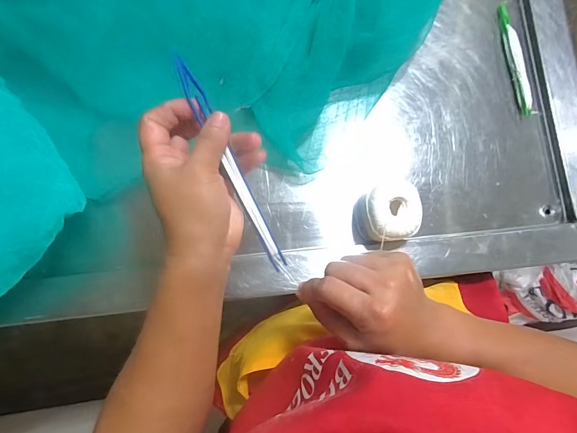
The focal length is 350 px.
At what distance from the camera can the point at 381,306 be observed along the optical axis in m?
0.235

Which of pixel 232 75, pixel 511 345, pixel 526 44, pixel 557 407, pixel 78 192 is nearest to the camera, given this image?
pixel 557 407

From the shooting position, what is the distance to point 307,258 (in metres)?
0.442

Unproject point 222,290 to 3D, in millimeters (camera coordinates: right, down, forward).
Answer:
(-53, 61, 282)

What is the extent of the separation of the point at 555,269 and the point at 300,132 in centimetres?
101.6

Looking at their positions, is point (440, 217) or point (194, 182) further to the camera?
point (440, 217)

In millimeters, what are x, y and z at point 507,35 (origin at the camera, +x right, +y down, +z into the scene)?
(322, -261, 517)

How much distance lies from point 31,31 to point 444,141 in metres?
0.536

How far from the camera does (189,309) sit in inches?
10.08

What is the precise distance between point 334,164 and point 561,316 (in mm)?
1005

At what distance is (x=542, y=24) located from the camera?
525 mm

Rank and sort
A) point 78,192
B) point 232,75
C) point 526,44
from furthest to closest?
point 526,44 → point 232,75 → point 78,192

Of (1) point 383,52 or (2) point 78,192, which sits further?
(1) point 383,52

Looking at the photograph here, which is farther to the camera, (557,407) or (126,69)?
(126,69)

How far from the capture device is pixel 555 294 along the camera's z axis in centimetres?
101.0

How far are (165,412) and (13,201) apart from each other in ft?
0.874

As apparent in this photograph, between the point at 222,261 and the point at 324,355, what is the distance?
0.106 m

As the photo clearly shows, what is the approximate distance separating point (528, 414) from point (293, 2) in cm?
48.4

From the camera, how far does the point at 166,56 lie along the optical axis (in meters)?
0.461

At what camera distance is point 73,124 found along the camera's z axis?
463 mm

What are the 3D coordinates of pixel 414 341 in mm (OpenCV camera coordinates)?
(98, 97, 260)

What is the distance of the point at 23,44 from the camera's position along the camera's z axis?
0.452m

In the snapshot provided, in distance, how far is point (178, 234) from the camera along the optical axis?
24.6cm
